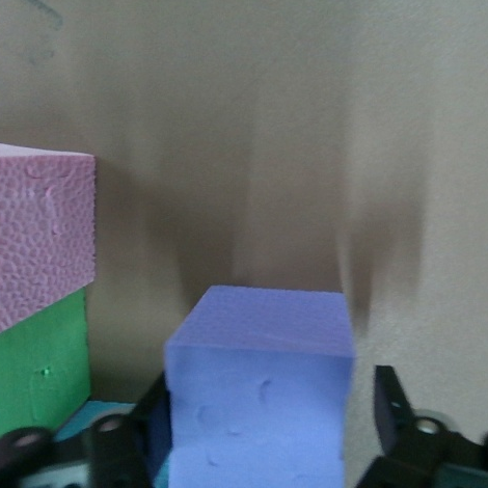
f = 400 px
(1) which way to nudge the arm for the pink block at pixel (30,194), left or right
Answer in a sentence.
Solution: The pink block at pixel (30,194) is positioned to the gripper's left.
(2) Along the gripper frame's vertical axis, how far is the purple block at pixel (259,358) from where the gripper points? Answer in a sentence.
Solution: The gripper's vertical error to the purple block at pixel (259,358), expressed in its own frame, is 2.9 cm up.
(3) How far should you strafe to line up with the purple block at pixel (259,358)? Answer in a sentence.
Solution: Measured sideways from the fingers, the position of the purple block at pixel (259,358) is 0.4 cm to the left.
